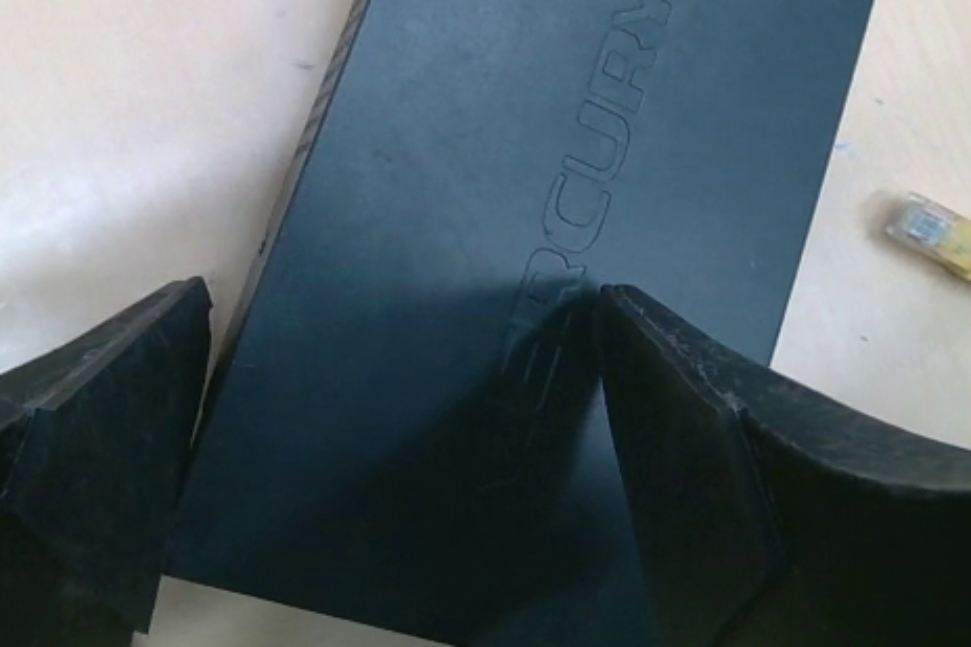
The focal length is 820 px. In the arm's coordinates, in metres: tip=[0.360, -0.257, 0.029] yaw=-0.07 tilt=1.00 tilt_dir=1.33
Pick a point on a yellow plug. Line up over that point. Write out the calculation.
Yellow plug: pixel (965, 246)
Spot straight below the gripper: (406, 299)
Error right in the picture ≈ 0.143 m
Error up in the picture ≈ 0.011 m
Picture right, in the arm's axes = (cos(yaw), sin(yaw)) = (cos(-0.07), sin(-0.07)) = (0.998, -0.070)
Picture up, in the arm's axes = (-sin(yaw), cos(yaw)) = (0.070, 0.998)
Move = error right × picture right + error up × picture up = 0.143 × (0.998, -0.070) + 0.011 × (0.070, 0.998) = (0.143, 0.001) m
New position = tip + move = (0.360, -0.257) + (0.143, 0.001) = (0.503, -0.256) m
Distance to move = √(0.143² + 0.001²) = 0.143 m
Already lined up (within 0.02 m)? 0.143 ≥ 0.02, so no
